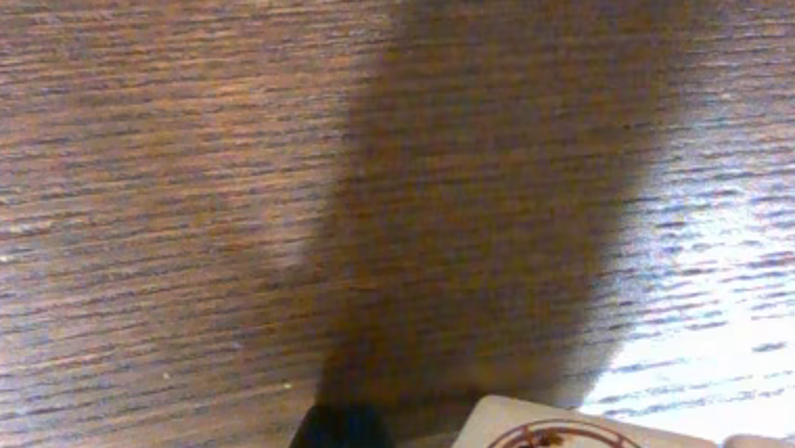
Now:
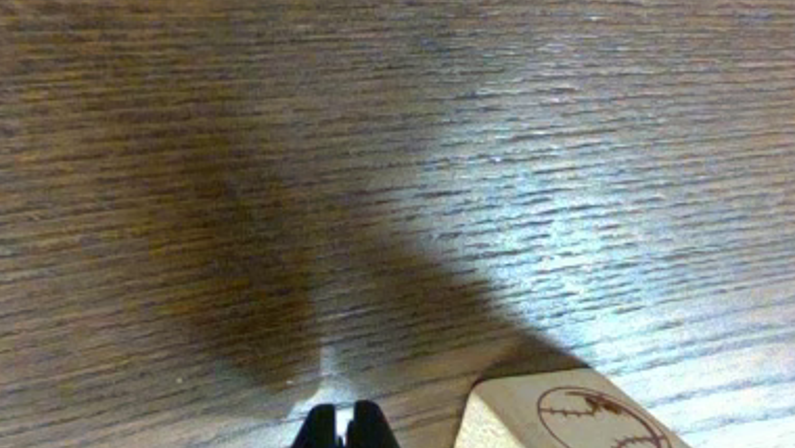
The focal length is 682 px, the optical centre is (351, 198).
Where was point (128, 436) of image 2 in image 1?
[118, 431]
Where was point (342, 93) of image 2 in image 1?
[316, 70]
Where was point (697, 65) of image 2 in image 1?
[772, 28]
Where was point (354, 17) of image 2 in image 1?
out of view
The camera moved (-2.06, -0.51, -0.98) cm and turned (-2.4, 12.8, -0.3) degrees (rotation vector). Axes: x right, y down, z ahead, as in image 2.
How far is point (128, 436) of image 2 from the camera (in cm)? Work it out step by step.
In image 1: (118, 431)
Lens distortion: small
With the camera's turn undone = (118, 431) rotated by (2.4, -12.8, 0.3) degrees = (-66, 421)
Disparity in x = -66 - 128 = -194 px
Pixels from centre = -66 - 351 = -417 px
Depth = (focal length * move right - pixels from centre * move ahead) / disparity = (682 * (-2.06) - (-417) * (-0.98)) / (-194) = (-1404.92 - 408.66) / (-194) = -1813.58 / (-194) = 9.3 cm
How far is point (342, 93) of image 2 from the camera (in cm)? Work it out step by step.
In image 1: (316, 70)
Lens distortion: small
With the camera's turn undone = (316, 70) rotated by (2.4, -12.8, 0.3) degrees = (159, 34)
Disparity in x = 159 - 342 = -183 px
Pixels from centre = 159 - 351 = -192 px
Depth = (focal length * move right - pixels from centre * move ahead) / disparity = (682 * (-2.06) - (-192) * (-0.98)) / (-183) = (-1404.92 - 188.16) / (-183) = -1593.08 / (-183) = 8.7 cm
